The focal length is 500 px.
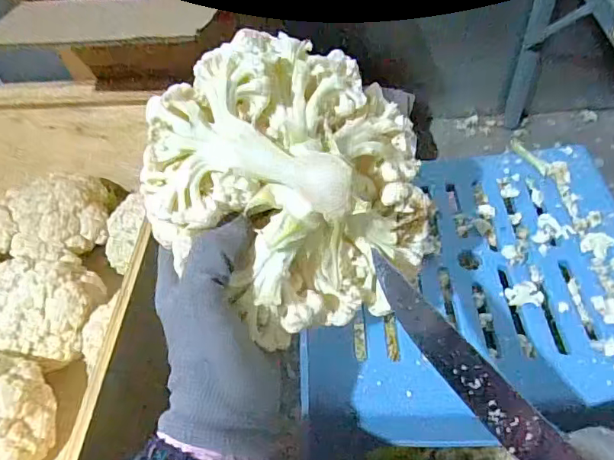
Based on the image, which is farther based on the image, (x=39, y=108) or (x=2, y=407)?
(x=39, y=108)

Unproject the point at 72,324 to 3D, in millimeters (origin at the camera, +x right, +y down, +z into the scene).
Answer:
(-352, 141, 751)

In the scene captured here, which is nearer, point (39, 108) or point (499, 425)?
point (499, 425)

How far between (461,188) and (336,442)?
17.74 inches

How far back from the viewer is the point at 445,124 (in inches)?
47.90

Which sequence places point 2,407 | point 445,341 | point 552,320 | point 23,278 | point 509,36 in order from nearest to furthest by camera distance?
point 445,341, point 552,320, point 2,407, point 23,278, point 509,36

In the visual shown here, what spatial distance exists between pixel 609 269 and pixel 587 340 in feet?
0.220

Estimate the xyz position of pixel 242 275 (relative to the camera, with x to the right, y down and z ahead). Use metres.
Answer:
(-0.038, 0.026, 0.291)

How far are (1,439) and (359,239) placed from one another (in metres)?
0.591

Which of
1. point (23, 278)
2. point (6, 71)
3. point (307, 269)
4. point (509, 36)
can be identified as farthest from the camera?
point (6, 71)

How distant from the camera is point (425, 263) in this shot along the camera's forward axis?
1.477ft

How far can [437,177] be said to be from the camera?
20.10 inches

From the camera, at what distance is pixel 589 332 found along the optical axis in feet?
1.293

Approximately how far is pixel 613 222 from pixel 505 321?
0.461ft

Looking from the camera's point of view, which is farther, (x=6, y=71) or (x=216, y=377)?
(x=6, y=71)

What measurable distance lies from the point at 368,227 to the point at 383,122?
7.1 centimetres

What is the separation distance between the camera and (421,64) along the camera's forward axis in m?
1.176

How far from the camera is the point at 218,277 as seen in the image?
26.8 cm

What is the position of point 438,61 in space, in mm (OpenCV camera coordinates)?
(306, -392, 1163)

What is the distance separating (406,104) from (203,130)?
0.865m

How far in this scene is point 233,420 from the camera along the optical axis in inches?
10.31

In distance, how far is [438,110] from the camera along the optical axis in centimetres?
121.1

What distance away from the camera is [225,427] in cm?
25.8
